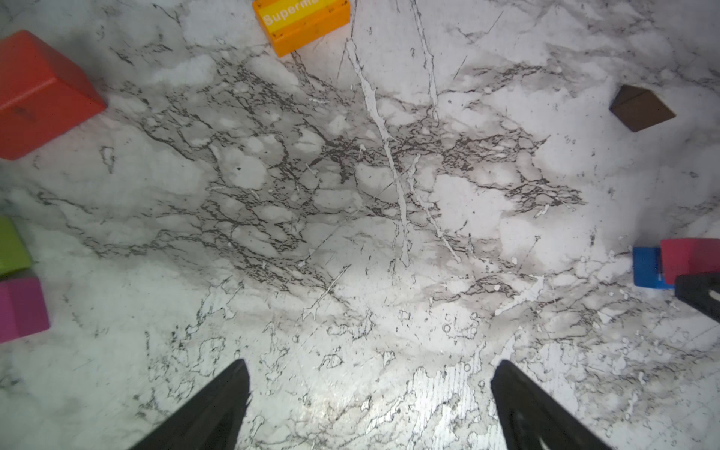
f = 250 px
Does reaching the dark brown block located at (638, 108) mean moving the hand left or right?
right
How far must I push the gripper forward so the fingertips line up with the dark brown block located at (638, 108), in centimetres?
15.0
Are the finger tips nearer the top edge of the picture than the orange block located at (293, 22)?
no
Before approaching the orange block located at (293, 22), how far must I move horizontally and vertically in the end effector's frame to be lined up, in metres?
0.047 to the left; 0.128 up
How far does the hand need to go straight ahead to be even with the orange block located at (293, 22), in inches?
5.6
